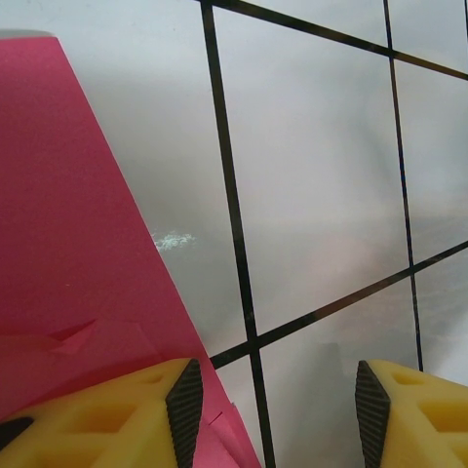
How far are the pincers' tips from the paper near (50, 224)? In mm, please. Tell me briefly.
From the end effector fingertips to the paper near (50, 224) it is 61 mm.
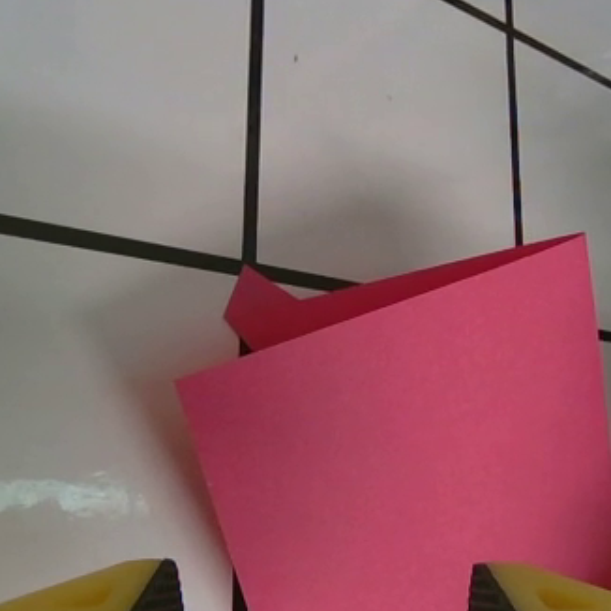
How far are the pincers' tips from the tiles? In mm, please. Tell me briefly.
From the end effector fingertips to the tiles it is 144 mm.
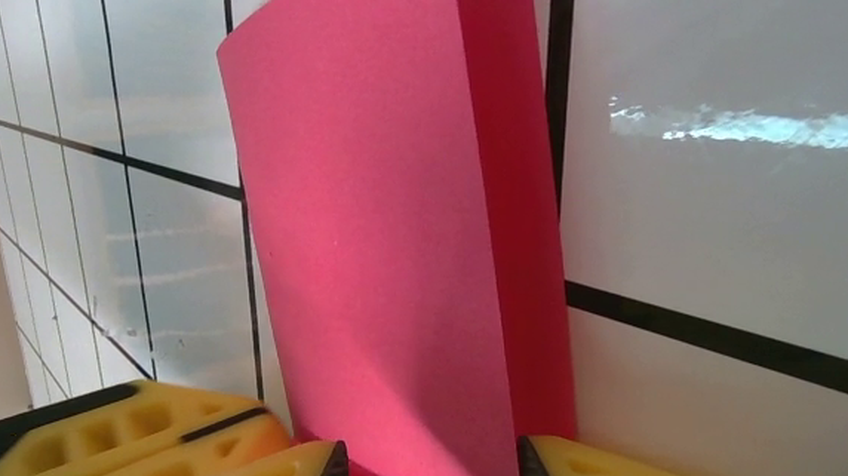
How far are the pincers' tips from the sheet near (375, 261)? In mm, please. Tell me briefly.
From the end effector fingertips to the sheet near (375, 261) it is 45 mm.
